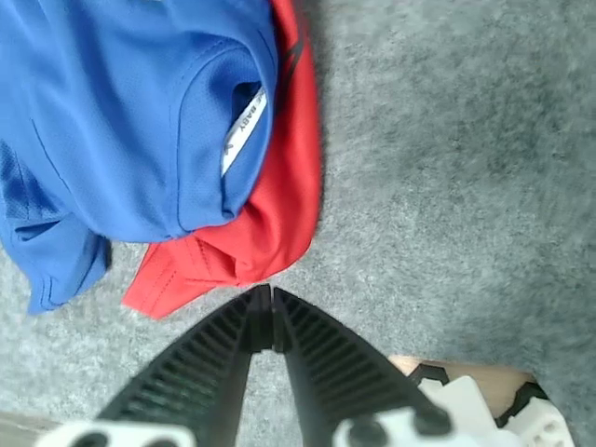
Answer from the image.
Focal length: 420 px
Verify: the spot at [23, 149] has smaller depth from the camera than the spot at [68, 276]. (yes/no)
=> yes
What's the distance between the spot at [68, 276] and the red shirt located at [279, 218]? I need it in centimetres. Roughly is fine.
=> approximately 13 cm
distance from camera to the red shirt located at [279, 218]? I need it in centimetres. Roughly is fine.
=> approximately 19 cm
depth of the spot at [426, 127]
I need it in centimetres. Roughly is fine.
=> approximately 21 cm
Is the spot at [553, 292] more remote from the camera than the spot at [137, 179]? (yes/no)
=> yes
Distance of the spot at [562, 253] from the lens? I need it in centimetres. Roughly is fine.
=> approximately 21 cm
